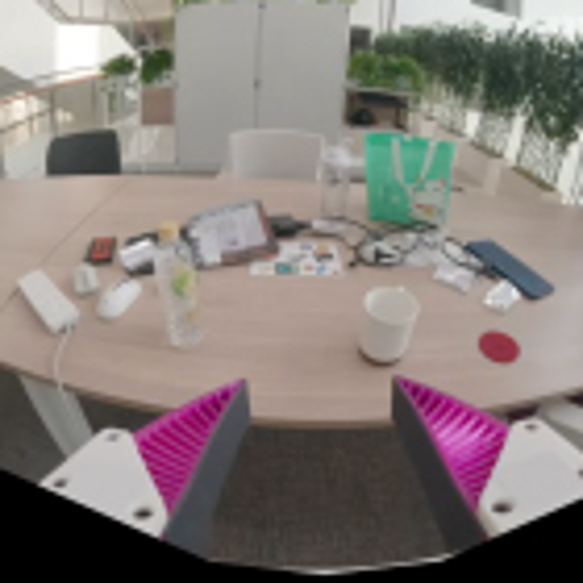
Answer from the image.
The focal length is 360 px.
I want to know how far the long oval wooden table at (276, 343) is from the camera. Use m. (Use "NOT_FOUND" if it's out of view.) It's roughly 0.64 m from the lens.
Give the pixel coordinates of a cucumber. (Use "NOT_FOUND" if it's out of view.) NOT_FOUND
